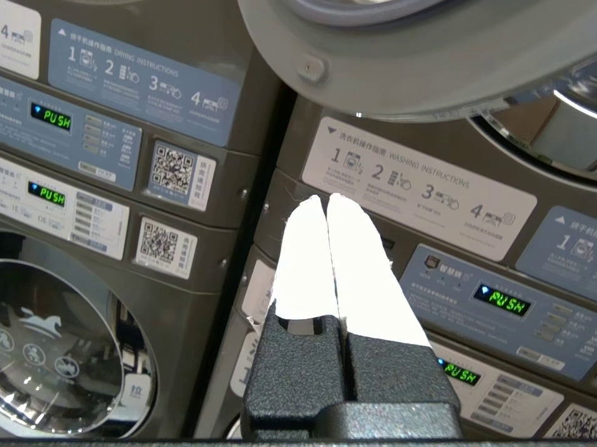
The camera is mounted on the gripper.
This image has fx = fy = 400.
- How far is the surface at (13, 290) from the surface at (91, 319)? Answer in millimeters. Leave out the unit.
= 176
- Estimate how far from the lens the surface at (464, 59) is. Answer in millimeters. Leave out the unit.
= 304
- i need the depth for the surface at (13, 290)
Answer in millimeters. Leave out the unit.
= 791
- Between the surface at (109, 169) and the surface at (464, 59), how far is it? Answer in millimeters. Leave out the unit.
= 538
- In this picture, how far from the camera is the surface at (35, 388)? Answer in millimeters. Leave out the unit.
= 874
